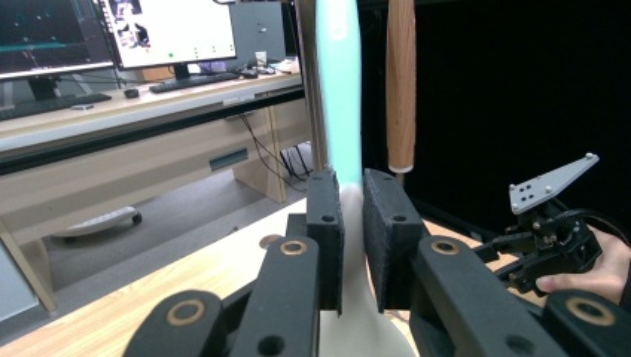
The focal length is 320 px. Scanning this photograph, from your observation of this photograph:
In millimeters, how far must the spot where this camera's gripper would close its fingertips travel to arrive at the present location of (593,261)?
333

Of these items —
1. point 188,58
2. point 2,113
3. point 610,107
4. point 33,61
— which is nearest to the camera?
point 610,107

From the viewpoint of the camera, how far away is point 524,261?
33.9cm

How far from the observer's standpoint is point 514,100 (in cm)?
92.6

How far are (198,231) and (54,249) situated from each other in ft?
2.55

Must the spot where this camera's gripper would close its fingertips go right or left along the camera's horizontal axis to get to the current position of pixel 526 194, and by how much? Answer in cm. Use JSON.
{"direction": "right", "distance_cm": 20.8}

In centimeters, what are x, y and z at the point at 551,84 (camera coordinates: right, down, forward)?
(61.7, -24.8, 84.0)

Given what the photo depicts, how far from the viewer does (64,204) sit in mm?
1262

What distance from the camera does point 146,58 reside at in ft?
5.19

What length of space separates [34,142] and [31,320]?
718mm

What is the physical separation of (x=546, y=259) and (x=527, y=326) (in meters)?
0.34

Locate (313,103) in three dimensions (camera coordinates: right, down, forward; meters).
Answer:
(-0.002, -0.053, 0.227)

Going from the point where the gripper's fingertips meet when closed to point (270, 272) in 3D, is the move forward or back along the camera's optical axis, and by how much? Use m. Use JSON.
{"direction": "back", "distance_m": 0.051}

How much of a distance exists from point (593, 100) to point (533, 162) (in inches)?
8.69

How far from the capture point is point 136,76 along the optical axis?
6.597ft

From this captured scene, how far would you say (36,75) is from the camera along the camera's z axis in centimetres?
137.7

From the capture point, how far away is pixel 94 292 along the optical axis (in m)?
1.40

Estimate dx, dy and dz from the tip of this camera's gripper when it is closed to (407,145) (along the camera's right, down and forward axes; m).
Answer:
(0.048, -0.029, 0.090)

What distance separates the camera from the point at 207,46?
1736 mm

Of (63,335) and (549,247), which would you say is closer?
(549,247)

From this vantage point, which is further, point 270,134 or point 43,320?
point 270,134

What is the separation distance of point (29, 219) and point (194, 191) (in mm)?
1018

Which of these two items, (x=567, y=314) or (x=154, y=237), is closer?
(x=567, y=314)

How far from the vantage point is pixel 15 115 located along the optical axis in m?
1.25

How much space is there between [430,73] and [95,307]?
1103mm

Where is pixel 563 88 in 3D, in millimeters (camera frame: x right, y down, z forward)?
(636, -232, 823)

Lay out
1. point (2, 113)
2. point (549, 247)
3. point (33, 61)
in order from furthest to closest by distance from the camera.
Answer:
point (33, 61) → point (2, 113) → point (549, 247)
